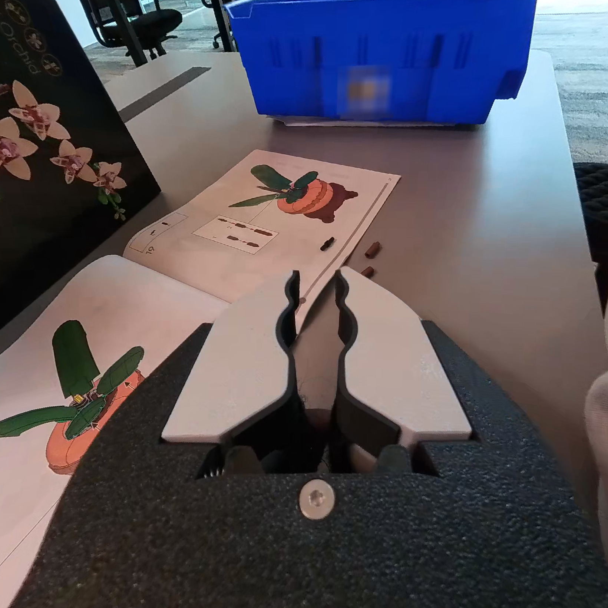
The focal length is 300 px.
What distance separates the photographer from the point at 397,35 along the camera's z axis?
0.261m

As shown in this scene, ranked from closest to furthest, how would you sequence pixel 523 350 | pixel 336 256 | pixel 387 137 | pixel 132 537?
pixel 132 537, pixel 523 350, pixel 336 256, pixel 387 137

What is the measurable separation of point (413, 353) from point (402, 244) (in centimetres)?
16.4

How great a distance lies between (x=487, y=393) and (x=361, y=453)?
95 mm

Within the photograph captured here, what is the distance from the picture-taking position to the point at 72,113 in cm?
22.5

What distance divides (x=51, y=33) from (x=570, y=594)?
342 mm

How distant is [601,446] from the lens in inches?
4.12

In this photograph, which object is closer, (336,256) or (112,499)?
(112,499)

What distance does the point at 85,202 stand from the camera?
0.830ft

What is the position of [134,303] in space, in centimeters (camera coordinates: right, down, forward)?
(-12.1, -0.2, 22.2)

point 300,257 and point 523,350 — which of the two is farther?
point 300,257

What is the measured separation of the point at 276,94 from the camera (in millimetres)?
342

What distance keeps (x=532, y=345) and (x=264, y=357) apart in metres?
0.166

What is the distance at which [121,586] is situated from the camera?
0.044m

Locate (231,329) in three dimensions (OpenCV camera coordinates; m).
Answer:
(-0.022, 0.007, 0.094)

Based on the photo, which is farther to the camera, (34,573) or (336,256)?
(336,256)

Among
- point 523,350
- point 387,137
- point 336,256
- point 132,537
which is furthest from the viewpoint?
point 387,137

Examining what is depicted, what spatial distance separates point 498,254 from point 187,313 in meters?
0.226

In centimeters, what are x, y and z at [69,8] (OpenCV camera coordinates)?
(-271.8, -346.1, 347.3)

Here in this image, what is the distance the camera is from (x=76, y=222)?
25.2cm

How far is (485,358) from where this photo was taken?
16.6cm

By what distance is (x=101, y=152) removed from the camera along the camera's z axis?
0.252 metres

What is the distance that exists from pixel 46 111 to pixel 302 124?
255mm
